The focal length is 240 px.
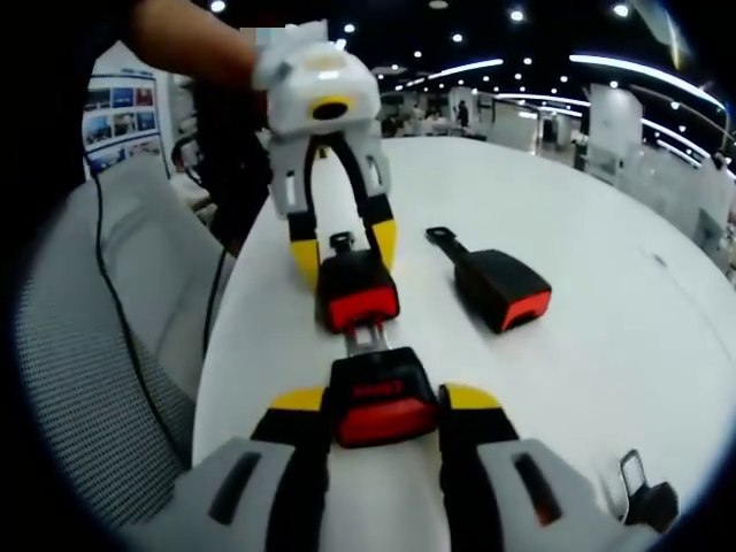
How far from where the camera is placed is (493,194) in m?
0.380

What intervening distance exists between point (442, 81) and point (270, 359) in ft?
20.516

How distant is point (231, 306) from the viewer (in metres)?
0.201

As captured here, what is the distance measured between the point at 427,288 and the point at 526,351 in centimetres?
9.5

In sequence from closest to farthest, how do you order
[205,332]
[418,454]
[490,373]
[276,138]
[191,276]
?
[418,454], [490,373], [276,138], [205,332], [191,276]

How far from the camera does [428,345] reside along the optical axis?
15.2 cm

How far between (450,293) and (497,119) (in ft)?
18.741

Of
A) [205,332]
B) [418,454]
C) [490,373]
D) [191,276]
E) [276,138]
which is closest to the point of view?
[418,454]

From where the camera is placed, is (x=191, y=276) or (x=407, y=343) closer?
(x=407, y=343)

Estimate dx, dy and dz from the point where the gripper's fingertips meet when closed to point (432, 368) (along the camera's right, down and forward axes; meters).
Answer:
(0.031, -0.009, 0.012)

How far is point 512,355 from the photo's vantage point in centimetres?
13.5

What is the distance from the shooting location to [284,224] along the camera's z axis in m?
0.339

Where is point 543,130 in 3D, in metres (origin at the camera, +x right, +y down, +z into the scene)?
(3.650, -3.273, 3.540)

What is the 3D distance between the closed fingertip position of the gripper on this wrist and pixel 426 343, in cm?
4.6

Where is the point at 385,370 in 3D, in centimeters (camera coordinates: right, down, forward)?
(0.5, 4.3, 11.2)

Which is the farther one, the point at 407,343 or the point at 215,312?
the point at 215,312

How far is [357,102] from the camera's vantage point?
118mm

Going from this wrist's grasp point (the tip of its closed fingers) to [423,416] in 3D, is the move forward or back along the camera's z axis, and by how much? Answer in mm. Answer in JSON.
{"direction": "back", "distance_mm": 29}

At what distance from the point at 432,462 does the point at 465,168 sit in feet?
2.020

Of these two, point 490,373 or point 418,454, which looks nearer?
point 418,454

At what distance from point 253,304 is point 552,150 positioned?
5.872 meters

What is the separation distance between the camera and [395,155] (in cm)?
74.1

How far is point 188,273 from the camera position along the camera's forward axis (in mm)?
199

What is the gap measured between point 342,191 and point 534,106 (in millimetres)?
5870

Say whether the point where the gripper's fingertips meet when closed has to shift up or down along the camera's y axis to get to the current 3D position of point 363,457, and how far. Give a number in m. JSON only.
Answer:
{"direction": "down", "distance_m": 0.026}

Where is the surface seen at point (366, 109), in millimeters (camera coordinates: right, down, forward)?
(-5, -108, 125)

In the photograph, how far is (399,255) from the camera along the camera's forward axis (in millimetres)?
240
